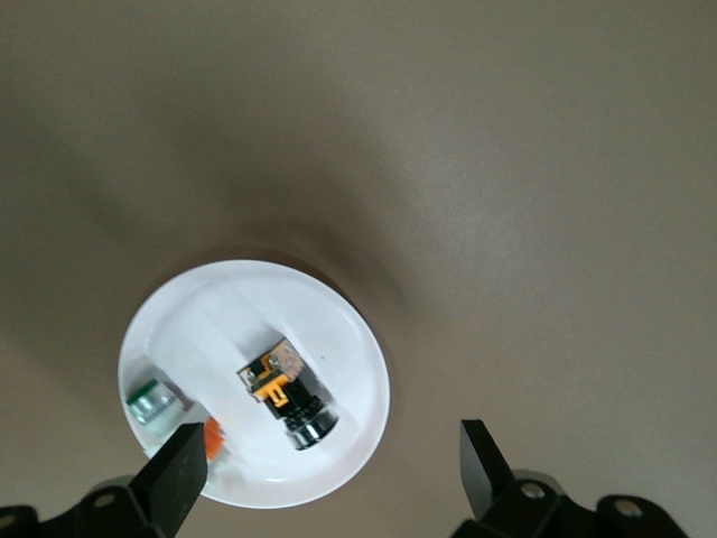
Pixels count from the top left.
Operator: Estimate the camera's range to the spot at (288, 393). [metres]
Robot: 0.271
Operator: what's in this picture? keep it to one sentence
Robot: a round white plate sits on a plain brownish-grey surface with a couple of small push-button or switch-like parts on it, and two black gripper fingers reach in from the bottom.
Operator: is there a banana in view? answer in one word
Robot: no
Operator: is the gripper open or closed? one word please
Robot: open
